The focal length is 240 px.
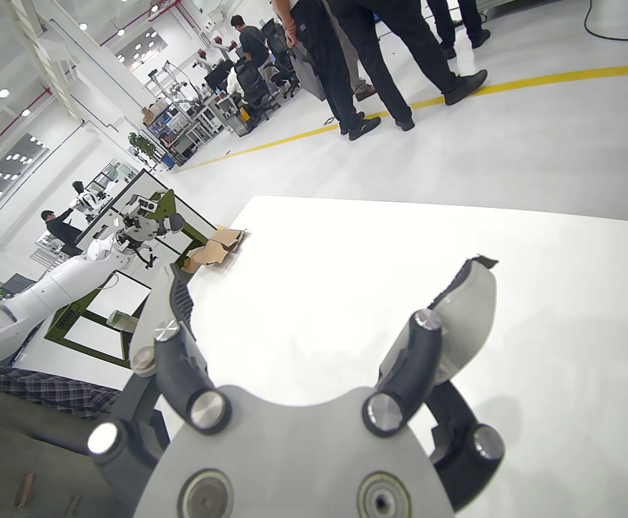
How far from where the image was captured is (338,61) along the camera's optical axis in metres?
1.546

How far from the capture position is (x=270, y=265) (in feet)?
1.796

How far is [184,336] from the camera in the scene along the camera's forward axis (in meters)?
0.080

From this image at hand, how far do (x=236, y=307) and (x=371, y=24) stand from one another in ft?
5.477

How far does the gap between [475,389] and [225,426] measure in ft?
0.900

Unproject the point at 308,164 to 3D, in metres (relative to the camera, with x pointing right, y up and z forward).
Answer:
(-0.019, 0.747, 2.163)

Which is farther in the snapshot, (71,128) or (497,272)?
(71,128)

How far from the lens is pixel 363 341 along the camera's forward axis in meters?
0.323

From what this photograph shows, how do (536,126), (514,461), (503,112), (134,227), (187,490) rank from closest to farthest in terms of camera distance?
(187,490) → (514,461) → (134,227) → (536,126) → (503,112)

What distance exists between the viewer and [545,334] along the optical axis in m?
0.214

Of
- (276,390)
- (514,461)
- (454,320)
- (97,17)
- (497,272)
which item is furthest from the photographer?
(97,17)

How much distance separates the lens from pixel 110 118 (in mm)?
4552

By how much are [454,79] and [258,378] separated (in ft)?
6.128

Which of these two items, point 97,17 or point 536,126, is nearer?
point 536,126

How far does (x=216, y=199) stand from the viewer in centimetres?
289.6

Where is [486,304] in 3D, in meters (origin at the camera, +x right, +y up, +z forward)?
(0.060, -0.020, 0.076)

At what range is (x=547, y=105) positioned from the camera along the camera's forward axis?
1.085 metres

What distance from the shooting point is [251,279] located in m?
0.559

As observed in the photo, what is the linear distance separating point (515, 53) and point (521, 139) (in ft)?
3.272

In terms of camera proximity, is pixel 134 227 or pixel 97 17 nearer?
pixel 134 227

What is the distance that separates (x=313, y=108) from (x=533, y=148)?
2523mm

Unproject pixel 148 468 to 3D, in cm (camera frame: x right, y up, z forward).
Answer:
(-4.3, -6.0, 5.5)

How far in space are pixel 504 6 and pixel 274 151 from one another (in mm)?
2713
